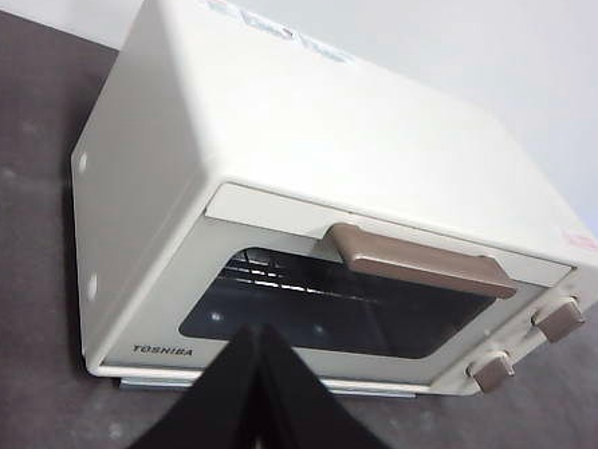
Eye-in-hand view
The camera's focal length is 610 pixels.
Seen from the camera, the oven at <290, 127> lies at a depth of 35 cm.
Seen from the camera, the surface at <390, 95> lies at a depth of 48 cm.
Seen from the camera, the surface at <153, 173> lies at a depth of 34 cm.
